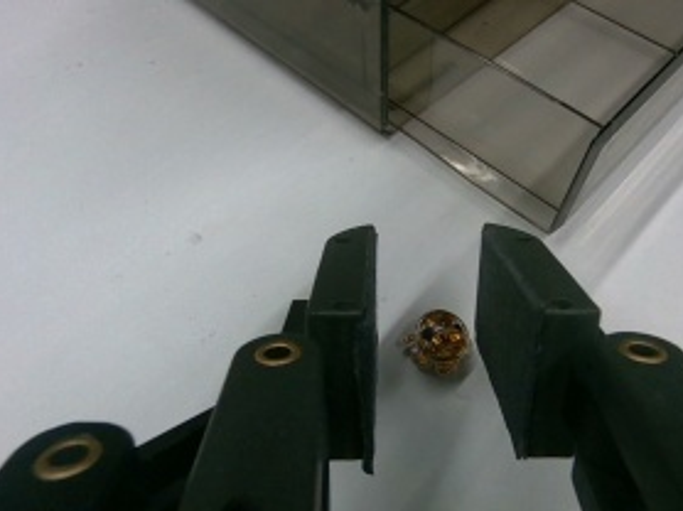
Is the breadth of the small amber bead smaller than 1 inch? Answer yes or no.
Yes.
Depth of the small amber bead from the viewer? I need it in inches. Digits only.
4.2
